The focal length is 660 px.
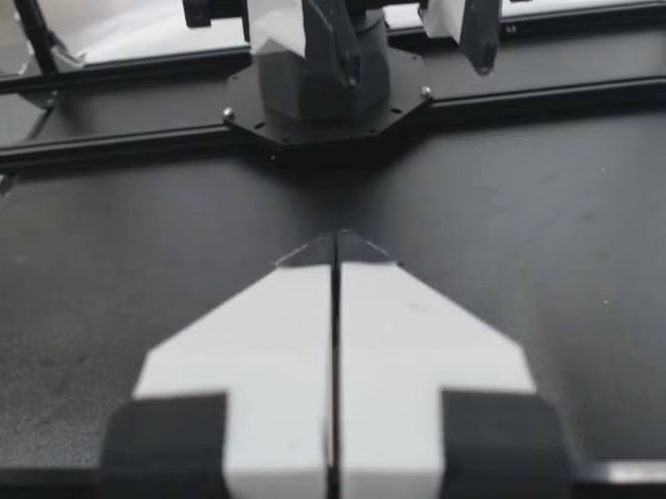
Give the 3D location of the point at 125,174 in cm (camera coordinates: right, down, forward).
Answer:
(-19.5, -8.1, 63.2)

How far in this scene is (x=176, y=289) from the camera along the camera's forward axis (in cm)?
50.1

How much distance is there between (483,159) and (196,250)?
0.871 feet

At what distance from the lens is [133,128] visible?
2.291 ft

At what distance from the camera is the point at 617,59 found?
71.5 centimetres

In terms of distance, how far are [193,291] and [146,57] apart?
42.1 centimetres

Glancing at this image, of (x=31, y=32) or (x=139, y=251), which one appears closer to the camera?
(x=139, y=251)

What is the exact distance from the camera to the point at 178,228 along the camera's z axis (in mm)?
558

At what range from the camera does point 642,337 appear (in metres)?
0.426

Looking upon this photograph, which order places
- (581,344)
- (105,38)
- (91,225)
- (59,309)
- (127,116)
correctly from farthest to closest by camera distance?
(105,38) > (127,116) > (91,225) > (59,309) > (581,344)

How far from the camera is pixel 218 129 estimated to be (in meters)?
0.648

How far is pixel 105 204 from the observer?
23.44 inches

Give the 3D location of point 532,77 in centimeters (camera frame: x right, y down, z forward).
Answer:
(21.5, -19.3, 70.3)

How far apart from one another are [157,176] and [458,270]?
11.91 inches

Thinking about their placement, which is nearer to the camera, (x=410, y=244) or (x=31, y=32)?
(x=410, y=244)

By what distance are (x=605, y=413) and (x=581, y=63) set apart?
46.1 cm

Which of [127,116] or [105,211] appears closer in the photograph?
[105,211]

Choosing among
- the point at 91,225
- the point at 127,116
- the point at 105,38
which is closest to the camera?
the point at 91,225

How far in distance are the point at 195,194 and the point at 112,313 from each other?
14.9 centimetres

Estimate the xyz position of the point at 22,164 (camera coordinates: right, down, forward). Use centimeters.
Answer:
(-30.4, -9.4, 65.6)

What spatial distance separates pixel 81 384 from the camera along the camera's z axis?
17.34 inches

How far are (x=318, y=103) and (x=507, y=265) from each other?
23.9 centimetres

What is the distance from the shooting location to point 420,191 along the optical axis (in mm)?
566
